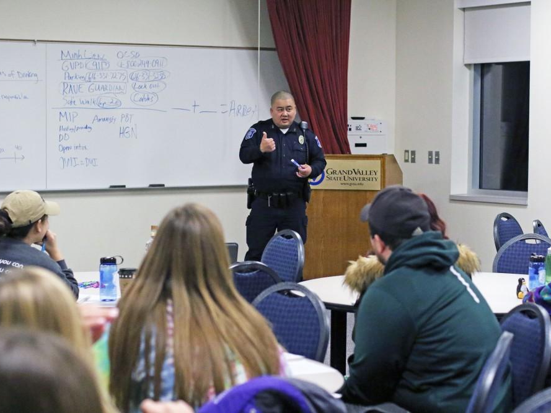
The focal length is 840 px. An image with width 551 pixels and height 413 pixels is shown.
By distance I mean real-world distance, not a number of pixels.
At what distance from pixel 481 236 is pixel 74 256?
11.9 ft

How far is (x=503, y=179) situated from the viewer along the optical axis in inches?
308

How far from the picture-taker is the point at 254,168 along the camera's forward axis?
21.5 ft

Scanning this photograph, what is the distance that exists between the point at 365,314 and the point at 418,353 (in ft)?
0.62

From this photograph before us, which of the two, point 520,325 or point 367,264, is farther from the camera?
point 367,264

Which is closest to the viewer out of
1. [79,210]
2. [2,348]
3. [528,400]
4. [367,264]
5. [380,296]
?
[2,348]

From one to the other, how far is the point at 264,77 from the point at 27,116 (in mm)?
2203

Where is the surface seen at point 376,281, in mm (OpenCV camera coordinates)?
(302, 224, 2514)

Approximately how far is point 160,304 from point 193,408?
26 cm

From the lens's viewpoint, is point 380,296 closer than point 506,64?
Yes

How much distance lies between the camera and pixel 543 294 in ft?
10.7

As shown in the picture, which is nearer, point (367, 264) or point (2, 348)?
point (2, 348)

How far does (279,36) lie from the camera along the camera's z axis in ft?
25.2

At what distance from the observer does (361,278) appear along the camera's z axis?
3.33 meters

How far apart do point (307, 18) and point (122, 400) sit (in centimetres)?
623

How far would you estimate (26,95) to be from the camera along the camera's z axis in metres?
6.83

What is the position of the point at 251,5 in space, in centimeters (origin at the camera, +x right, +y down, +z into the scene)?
(-22, -185, 774)

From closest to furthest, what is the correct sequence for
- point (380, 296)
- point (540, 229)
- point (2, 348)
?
point (2, 348)
point (380, 296)
point (540, 229)

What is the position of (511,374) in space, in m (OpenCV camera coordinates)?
(0.75, 0.53, 2.66)

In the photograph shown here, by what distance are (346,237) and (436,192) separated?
1.06 meters

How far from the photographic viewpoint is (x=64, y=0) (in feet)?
22.9

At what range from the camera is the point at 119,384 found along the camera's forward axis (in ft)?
6.41

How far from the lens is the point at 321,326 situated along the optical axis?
3101mm
